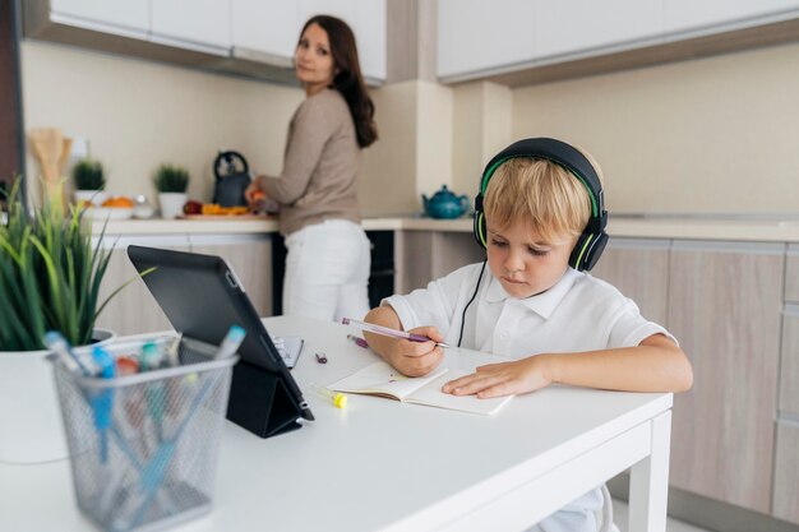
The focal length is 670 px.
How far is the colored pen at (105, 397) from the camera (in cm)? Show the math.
Edge pixels: (103, 347), (104, 462)
True span parallel to the image plane ≈ 7.7 cm
Span in pixels = sqrt((104 - 103)^2 + (462 - 347)^2) = 115 px
Distance from the camera = focal length * true span / span in pixels = 670 * 7.7 / 115 = 44.9 cm
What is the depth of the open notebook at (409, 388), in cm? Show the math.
Edge pixels: (352, 373), (511, 399)
True span parallel to the image plane ≈ 19.7 cm
Span in pixels = sqrt((511 - 352)^2 + (399 - 373)^2) = 161 px
Distance from the camera = focal length * true span / span in pixels = 670 * 19.7 / 161 = 82.0 cm
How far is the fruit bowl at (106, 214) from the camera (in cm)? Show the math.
Edge pixels: (85, 213), (132, 213)
True span parallel to the image plane ≈ 17.5 cm
Span in pixels = 132 - 85 = 47 px
Distance from the camera = focal length * true span / span in pixels = 670 * 17.5 / 47 = 249.5 cm
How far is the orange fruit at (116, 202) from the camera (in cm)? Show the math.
Edge pixels: (101, 204), (134, 204)
True span parallel to the image plane ≈ 12.4 cm
Span in pixels = 134 - 101 = 33 px
Distance from the camera = focal length * true span / span in pixels = 670 * 12.4 / 33 = 251.8 cm
